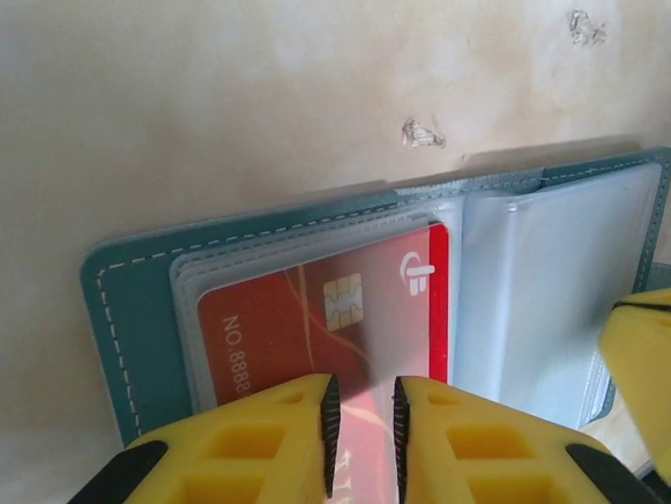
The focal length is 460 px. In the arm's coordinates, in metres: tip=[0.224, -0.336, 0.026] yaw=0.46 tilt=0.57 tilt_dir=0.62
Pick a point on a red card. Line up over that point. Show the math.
Red card: at (358, 313)
Where the gripper would land: (356, 386)
Offset right in the image ≈ 0.000 m
Offset up in the image ≈ 0.018 m
Image right, in the arm's axes = (cos(yaw), sin(yaw)) = (cos(0.46), sin(0.46)) = (0.896, 0.444)
Image up, in the arm's axes = (-sin(yaw), cos(yaw)) = (-0.444, 0.896)
Move = offset right × image right + offset up × image up = 0.000 × (0.896, 0.444) + 0.018 × (-0.444, 0.896) = (-0.008, 0.016) m
Target = tip + move = (0.224, -0.336) + (-0.008, 0.016) = (0.216, -0.320) m
Distance to move = √((-0.008)² + 0.016²) = 0.018 m
Lined up before the move (within 0.02 m)? 0.018 < 0.02, so yes
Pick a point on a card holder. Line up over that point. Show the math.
Card holder: at (127, 283)
Where the gripper would land: (356, 386)
Offset right in the image ≈ -0.039 m
Offset up in the image ≈ 0.034 m
Image right, in the arm's axes = (cos(yaw), sin(yaw)) = (cos(0.46), sin(0.46)) = (0.896, 0.444)
Image up, in the arm's axes = (-sin(yaw), cos(yaw)) = (-0.444, 0.896)
Move = offset right × image right + offset up × image up = -0.039 × (0.896, 0.444) + 0.034 × (-0.444, 0.896) = (-0.050, 0.013) m
Target = tip + move = (0.224, -0.336) + (-0.050, 0.013) = (0.174, -0.323) m
Distance to move = √((-0.050)² + 0.013²) = 0.052 m
Lined up before the move (within 0.02 m)? 0.052 ≥ 0.02, so no
